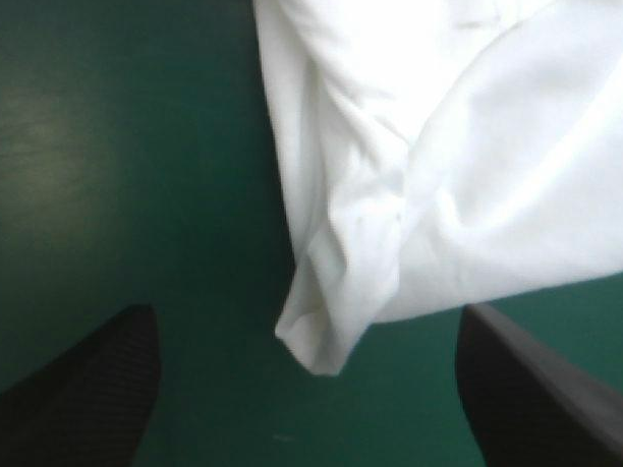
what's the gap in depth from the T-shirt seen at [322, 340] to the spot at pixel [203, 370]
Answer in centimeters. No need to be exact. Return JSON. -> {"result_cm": 3}
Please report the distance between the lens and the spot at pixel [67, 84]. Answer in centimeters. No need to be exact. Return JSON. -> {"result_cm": 14}
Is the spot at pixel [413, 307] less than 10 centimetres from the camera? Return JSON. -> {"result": false}
